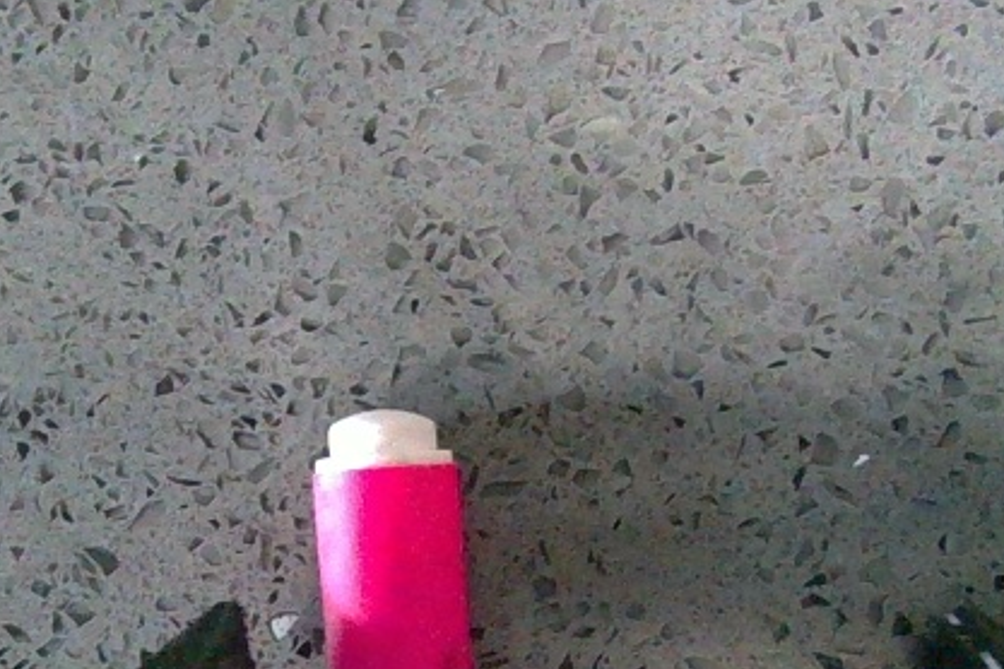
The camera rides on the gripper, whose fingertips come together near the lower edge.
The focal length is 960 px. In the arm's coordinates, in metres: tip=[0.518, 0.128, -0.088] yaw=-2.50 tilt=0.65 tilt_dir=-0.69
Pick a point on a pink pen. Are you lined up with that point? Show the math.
Pink pen: pixel (384, 484)
Going straight down, the gripper lands at: (574, 633)
Error right in the picture ≈ -0.018 m
Error up in the picture ≈ 0.016 m
Picture right, in the arm's axes = (cos(yaw), sin(yaw)) = (cos(-2.50), sin(-2.50)) = (-0.801, -0.598)
Picture up, in the arm's axes = (-sin(yaw), cos(yaw)) = (0.598, -0.801)
Move = error right * picture right + error up * picture up = -0.018 * (-0.801, -0.598) + 0.016 * (0.598, -0.801) = (0.024, -0.002) m
New position = tip + move = (0.518, 0.128) + (0.024, -0.002) = (0.542, 0.126) m
Length of the move = sqrt(0.024^2 + (-0.002)^2) = 0.024 m
Lined up (within 0.02 m)? 0.024 >= 0.02, so no
